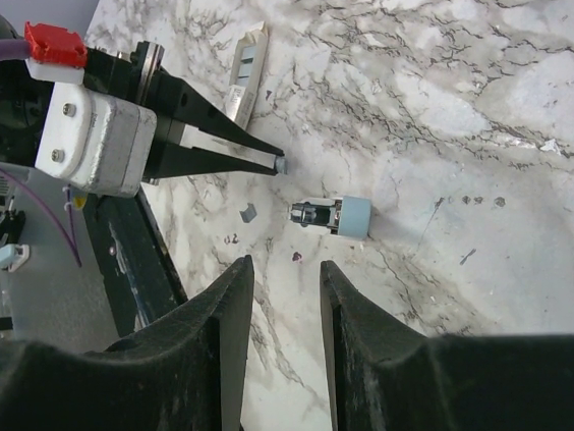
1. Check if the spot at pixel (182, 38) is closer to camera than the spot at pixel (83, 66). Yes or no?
No
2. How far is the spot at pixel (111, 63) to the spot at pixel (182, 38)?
360 mm
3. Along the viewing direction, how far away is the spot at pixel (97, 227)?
587 mm or so.
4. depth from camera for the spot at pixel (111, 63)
I'd estimate 166 mm.
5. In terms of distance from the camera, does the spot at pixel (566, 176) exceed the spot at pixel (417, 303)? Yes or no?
No
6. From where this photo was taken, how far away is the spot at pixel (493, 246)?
It's about 219 mm away.
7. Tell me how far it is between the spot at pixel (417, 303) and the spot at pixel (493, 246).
Approximately 57 mm.
